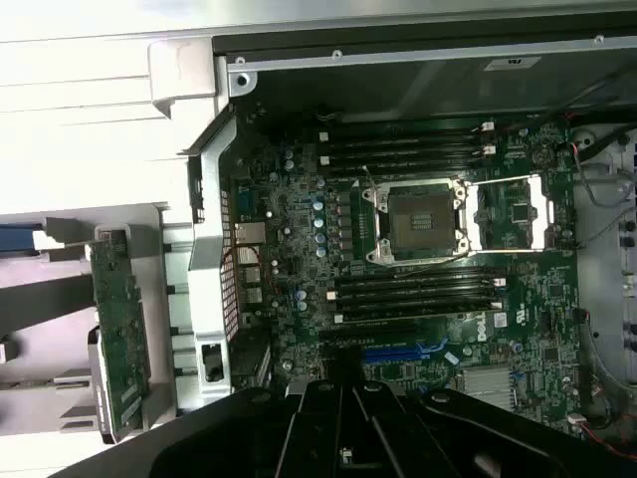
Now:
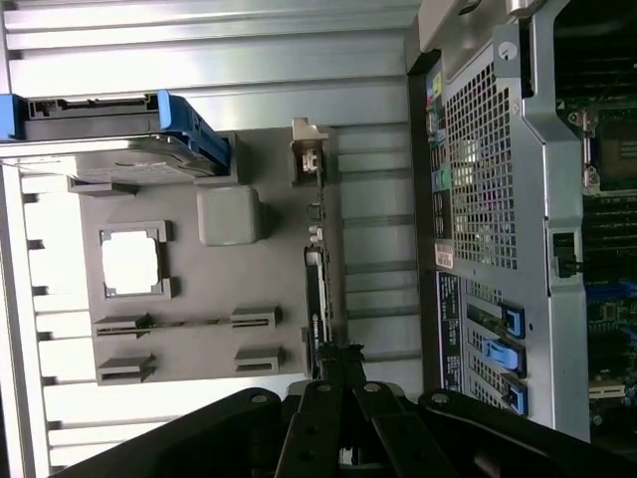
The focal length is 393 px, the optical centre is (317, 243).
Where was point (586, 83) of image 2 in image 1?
[378, 163]
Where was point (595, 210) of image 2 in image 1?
[391, 279]
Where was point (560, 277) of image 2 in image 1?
[208, 381]
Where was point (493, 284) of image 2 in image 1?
hidden
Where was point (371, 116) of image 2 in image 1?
hidden
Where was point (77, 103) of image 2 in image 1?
out of view
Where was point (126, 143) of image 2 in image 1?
out of view
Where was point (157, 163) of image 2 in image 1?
out of view
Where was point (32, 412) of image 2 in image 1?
out of view
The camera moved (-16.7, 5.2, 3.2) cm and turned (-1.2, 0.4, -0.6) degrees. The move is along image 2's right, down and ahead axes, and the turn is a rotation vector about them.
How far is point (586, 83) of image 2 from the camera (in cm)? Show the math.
In image 1: (378, 163)
Lens distortion: small
Without the rotation = (378, 163) rotated by (1.2, -0.4, 0.6) degrees = (376, 155)
Parallax in x = 376 - 586 = -210 px
Pixels from centre = 376 - 317 = 59 px
Depth = (focal length * move right - pixels from centre * move ahead) / parallax = (393 * (-16.7) - 59 * 3.2) / (-210) = (-6563.1 - 188.8) / (-210) = -6751.9 / (-210) = 32.2 cm
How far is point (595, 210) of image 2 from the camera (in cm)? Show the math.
In image 1: (391, 279)
Lens distortion: small
Without the rotation = (391, 279) rotated by (1.2, -0.4, 0.6) degrees = (388, 271)
Parallax in x = 388 - 595 = -207 px
Pixels from centre = 388 - 317 = 71 px
Depth = (focal length * move right - pixels from centre * move ahead) / parallax = (393 * (-16.7) - 71 * 3.2) / (-207) = (-6563.1 - 227.2) / (-207) = -6790.3 / (-207) = 32.8 cm
